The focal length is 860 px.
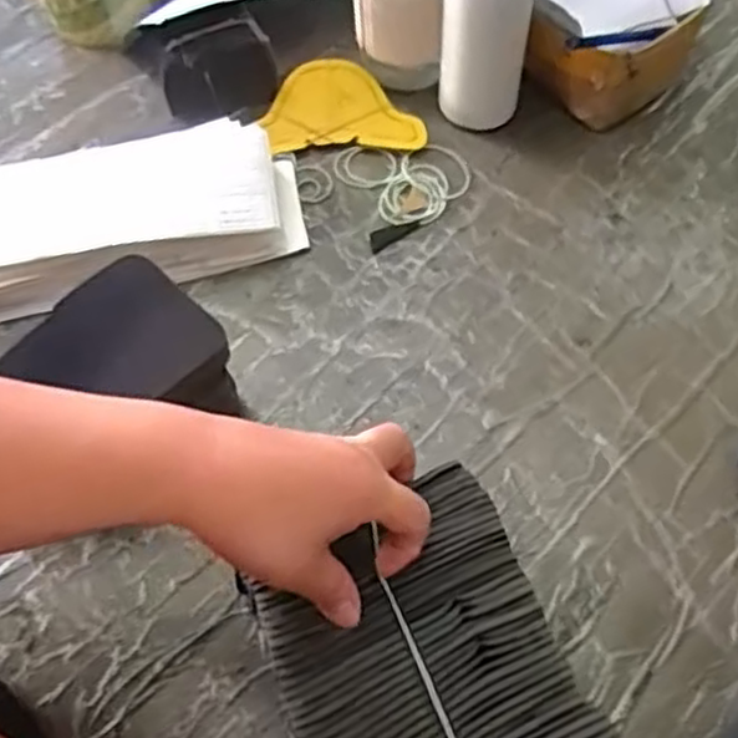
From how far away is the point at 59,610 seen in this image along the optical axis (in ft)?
1.786

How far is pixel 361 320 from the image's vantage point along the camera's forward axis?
616 mm

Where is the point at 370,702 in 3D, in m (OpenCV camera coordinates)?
(0.003, 0.156, 0.427)

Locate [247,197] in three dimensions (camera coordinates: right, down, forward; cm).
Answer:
(-8.4, -12.5, 61.9)

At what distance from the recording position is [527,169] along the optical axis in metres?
0.667

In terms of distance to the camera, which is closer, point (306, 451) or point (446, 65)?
point (306, 451)

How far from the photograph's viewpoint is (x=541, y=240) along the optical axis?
25.13 inches

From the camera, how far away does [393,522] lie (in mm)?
428

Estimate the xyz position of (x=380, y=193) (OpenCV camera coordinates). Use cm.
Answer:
(1.1, -13.7, 65.9)

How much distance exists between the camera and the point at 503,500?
1.832ft

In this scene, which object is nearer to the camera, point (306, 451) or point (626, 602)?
point (306, 451)

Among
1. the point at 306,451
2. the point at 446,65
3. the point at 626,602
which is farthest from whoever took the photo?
the point at 446,65

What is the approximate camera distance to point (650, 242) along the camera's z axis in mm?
630

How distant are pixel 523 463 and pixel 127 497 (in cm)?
27.7

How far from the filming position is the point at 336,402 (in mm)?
597

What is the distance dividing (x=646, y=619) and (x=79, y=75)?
593 millimetres

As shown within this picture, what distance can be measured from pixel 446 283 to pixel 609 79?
0.663 ft

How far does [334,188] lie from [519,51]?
176 mm

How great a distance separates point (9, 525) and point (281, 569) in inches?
4.45

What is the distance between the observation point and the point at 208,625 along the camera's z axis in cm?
53.6

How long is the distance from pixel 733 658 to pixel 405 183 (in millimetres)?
399

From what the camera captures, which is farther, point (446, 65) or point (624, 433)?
point (446, 65)

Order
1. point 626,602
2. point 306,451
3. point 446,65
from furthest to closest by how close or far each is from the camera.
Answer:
1. point 446,65
2. point 626,602
3. point 306,451
